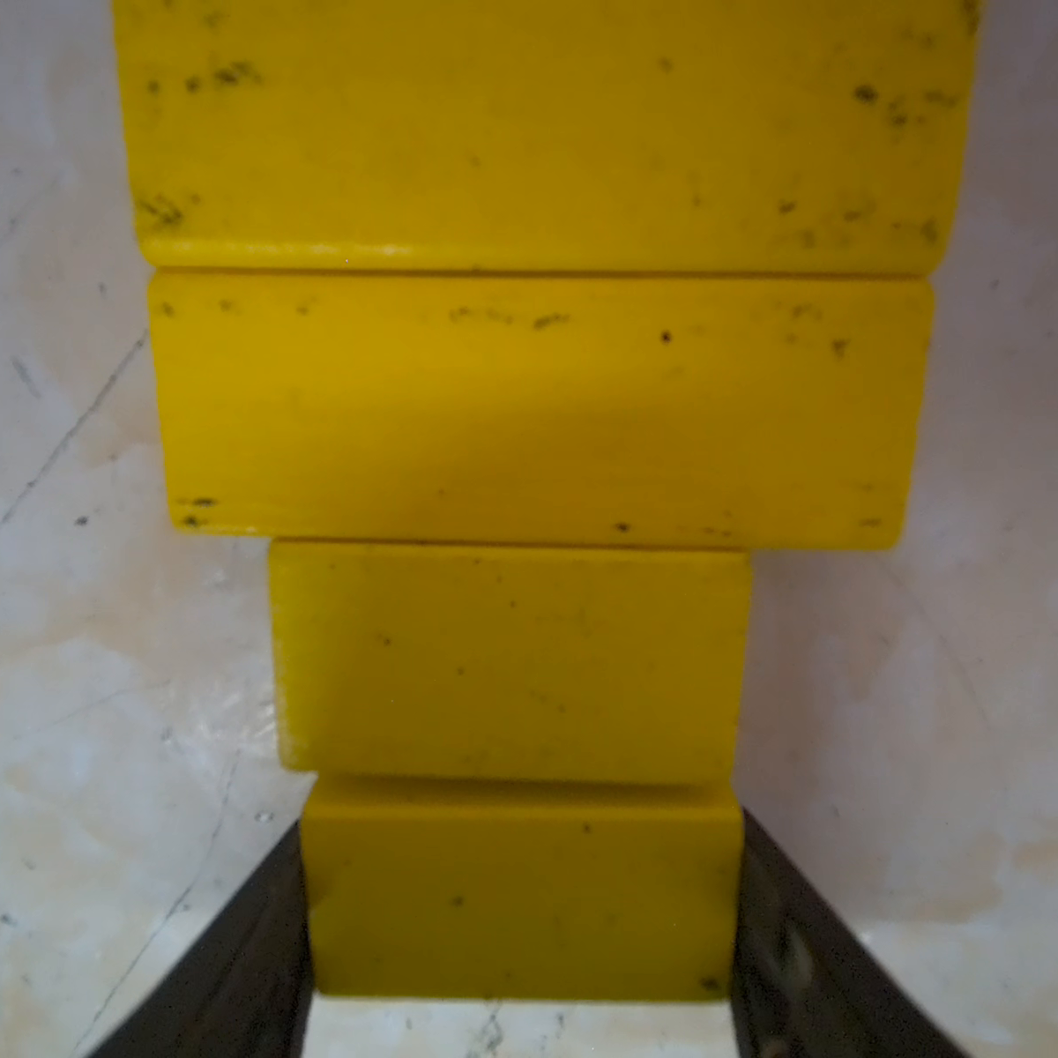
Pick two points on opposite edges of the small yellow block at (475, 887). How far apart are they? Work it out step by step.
True size ~ 5.9 cm
Edge pixels: (308, 885), (736, 892)
Size in the image = sqrt((736 - 308)**2 + (892 - 885)**2) = 428 px
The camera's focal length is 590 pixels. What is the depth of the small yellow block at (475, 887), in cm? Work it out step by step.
Distance = focal length * true size / size in the image = 590 * 5.9 / 428 = 8.1 cm
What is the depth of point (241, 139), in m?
0.065
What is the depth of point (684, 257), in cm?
6.7
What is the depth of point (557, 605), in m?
0.076
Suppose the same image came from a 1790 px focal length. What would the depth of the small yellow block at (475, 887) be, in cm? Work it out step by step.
Distance = focal length * true size / size in the image = 1790 * 5.9 / 428 = 24.7 cm
